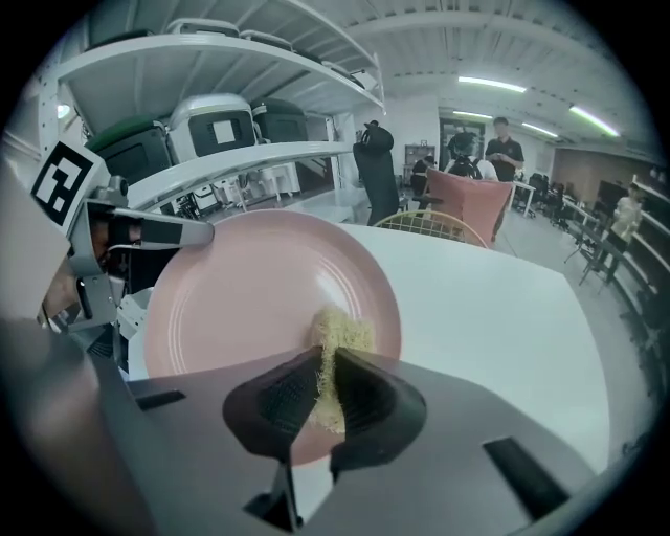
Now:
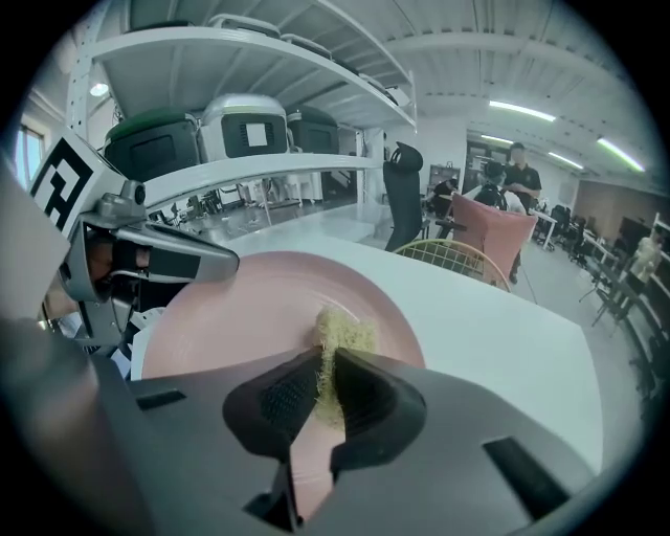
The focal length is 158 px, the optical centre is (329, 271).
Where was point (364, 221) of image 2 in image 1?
[343, 205]
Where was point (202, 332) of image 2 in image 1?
[189, 310]
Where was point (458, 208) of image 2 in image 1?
[433, 183]
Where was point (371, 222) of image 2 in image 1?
[349, 205]
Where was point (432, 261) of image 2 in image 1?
[410, 231]
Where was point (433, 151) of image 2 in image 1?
[406, 131]
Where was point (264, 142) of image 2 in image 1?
[232, 138]
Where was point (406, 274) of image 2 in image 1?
[381, 243]
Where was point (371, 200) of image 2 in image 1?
[347, 185]
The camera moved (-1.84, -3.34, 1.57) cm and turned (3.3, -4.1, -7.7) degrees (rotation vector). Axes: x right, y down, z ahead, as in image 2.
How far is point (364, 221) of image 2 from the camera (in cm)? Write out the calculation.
Same point in image 1: (343, 205)
Lens distortion: small
Corrected for the turn = (343, 205) rotated by (-3.3, 4.1, 7.7) degrees = (362, 218)
Shift in y = 218 − 221 = -3 px, too small to triangulate
Depth ≈ 112.2 cm
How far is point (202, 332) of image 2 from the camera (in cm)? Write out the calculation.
Same point in image 1: (189, 310)
Lens distortion: too large to triangulate
Depth ≈ 13.7 cm
